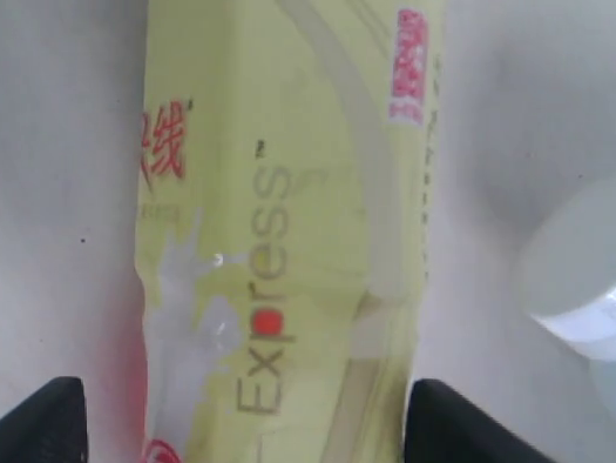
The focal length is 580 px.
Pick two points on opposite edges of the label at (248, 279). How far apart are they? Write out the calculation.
Real size: about 5.6 cm
Endpoints: (138, 273), (421, 290)
Apparent size = sqrt((421 - 138)^2 + (290 - 273)^2) = 284 px
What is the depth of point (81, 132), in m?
0.155
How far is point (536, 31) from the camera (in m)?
0.166
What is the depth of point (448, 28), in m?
0.163
